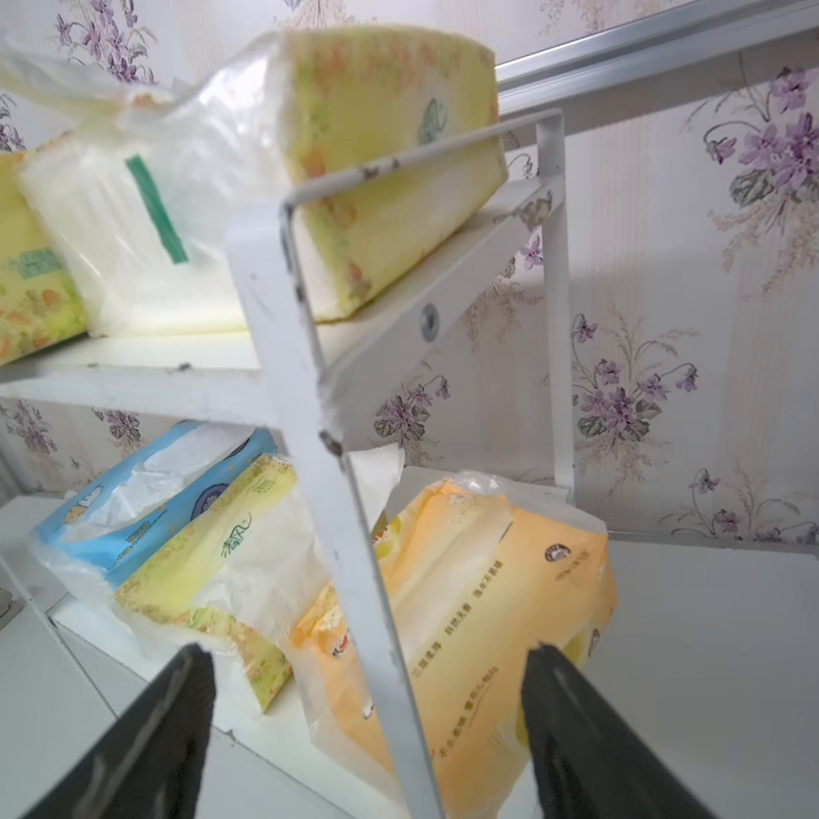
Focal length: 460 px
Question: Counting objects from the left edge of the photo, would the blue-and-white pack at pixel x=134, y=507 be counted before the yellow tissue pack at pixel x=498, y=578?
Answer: yes

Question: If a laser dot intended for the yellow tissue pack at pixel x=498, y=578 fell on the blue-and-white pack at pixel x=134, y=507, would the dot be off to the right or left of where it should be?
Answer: left

